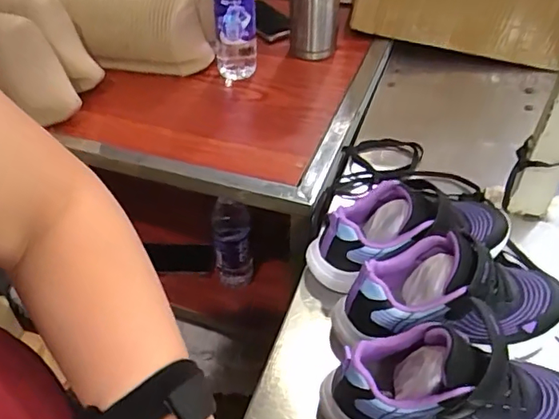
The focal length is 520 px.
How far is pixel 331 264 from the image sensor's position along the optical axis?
55.0 centimetres

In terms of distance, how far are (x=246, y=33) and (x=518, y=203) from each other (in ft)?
1.498

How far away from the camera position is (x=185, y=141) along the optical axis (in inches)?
29.19

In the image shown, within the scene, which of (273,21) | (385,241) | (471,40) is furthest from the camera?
(273,21)

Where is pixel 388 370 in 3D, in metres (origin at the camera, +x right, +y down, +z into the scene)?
(0.096, 0.144, 0.463)

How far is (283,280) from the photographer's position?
911 millimetres

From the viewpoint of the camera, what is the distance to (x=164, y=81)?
0.864 metres

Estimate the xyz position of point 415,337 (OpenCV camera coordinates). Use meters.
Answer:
(0.112, 0.108, 0.439)

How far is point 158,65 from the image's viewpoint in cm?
86.1

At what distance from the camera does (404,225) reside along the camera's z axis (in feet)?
1.728

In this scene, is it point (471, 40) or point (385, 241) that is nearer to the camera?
point (385, 241)

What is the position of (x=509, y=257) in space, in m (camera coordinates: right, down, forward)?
(0.253, 0.054, 0.601)

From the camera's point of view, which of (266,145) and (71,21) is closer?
(266,145)

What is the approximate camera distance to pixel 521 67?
35.69 inches

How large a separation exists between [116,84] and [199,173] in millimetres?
304

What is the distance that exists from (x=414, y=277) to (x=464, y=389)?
0.445 feet

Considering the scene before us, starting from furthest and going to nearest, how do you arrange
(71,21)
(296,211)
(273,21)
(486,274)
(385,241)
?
(273,21), (71,21), (296,211), (385,241), (486,274)

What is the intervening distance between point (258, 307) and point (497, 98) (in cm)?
51.6

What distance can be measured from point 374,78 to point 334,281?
0.407 metres

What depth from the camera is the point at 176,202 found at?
0.976 m

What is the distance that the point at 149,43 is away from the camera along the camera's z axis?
2.769 ft

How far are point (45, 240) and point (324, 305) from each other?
0.371 m

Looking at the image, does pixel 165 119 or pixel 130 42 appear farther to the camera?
pixel 130 42
